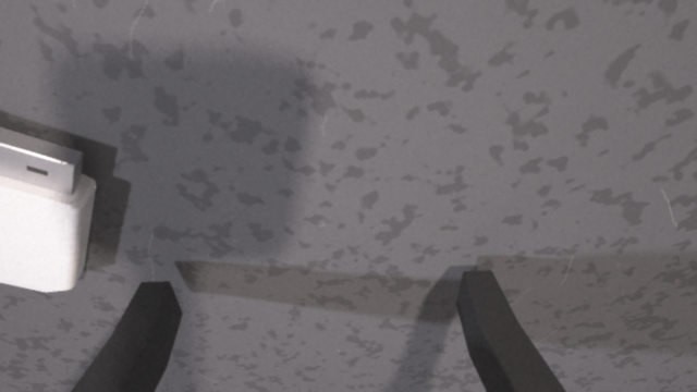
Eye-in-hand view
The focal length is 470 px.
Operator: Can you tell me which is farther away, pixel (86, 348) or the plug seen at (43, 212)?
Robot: Pixel (86, 348)
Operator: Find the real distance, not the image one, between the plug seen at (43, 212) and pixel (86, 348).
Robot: 78 millimeters
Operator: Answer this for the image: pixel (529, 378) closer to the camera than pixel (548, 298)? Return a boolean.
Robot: True
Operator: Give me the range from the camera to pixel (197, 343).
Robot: 151 millimeters
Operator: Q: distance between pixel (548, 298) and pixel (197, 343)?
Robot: 108 millimeters
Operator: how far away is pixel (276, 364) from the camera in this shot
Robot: 161 millimeters
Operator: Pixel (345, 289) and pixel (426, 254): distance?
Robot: 26 millimeters
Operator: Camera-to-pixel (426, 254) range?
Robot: 120 millimeters
